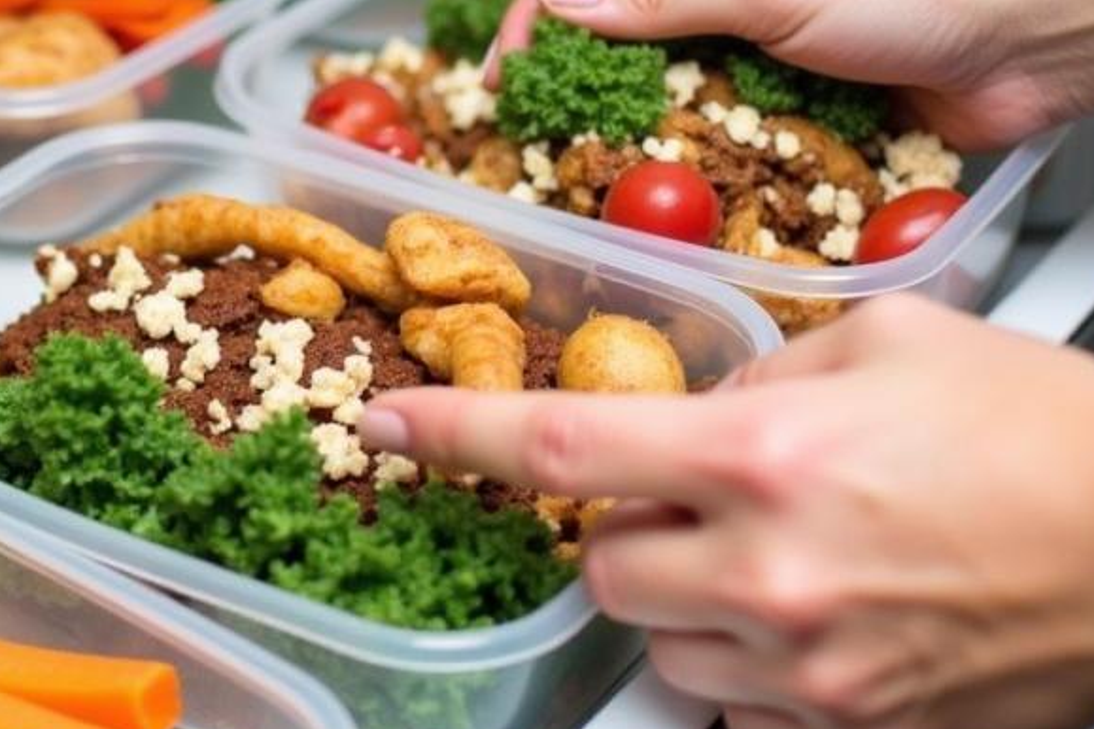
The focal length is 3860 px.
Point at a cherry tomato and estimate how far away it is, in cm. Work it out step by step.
Location: (907, 223)
Endpoints: (853, 255), (964, 193)
Apparent size = √((964 - 853)² + (255 - 193)²) = 127 px
Real size ≈ 2.5 cm
Distance = focal length · real size / apparent size = 3860 · 2.5 / 127 = 76.0 cm
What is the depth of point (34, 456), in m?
0.699
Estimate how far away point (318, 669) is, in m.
0.656
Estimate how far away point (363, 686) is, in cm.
65.2
